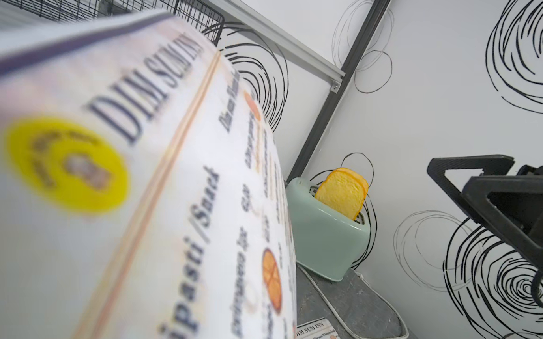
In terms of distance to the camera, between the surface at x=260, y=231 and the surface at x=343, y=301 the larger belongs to the surface at x=343, y=301.
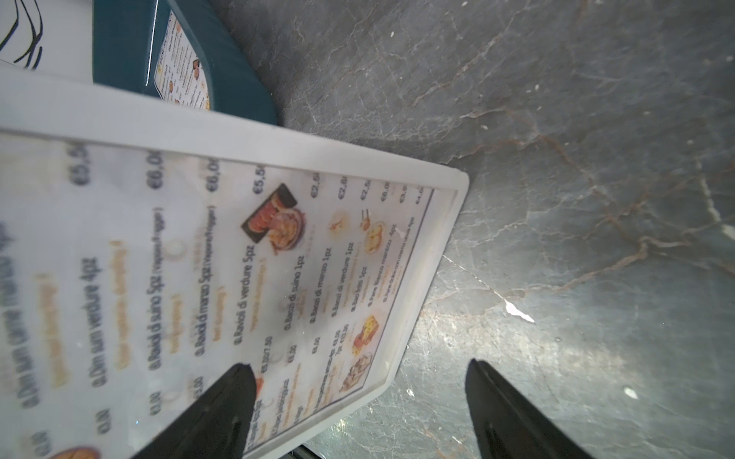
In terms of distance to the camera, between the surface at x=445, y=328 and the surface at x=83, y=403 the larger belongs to the surface at x=445, y=328.
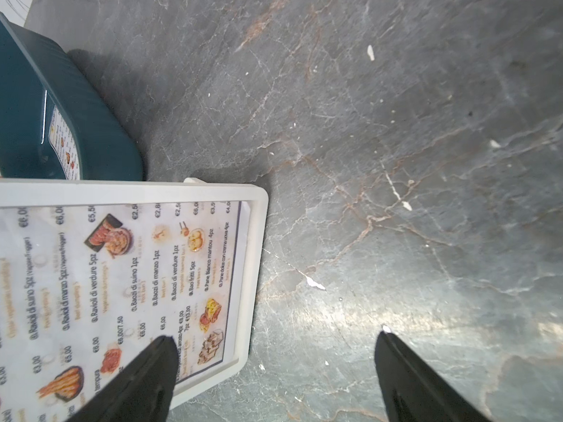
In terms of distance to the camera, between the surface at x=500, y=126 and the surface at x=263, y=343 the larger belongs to the surface at x=263, y=343.
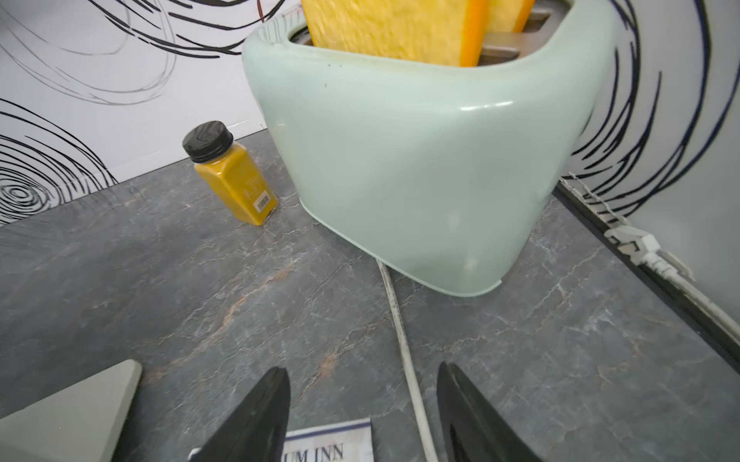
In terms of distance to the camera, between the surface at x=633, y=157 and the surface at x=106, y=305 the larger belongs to the surface at x=106, y=305.
